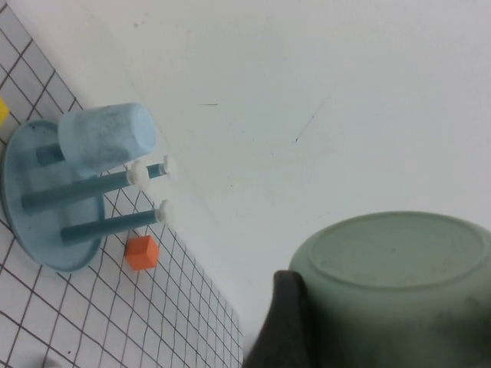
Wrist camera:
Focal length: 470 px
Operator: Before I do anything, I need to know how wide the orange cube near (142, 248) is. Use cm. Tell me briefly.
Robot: Close to 5.4 centimeters.
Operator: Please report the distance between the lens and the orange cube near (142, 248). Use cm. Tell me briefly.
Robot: Close to 70.9 centimeters.
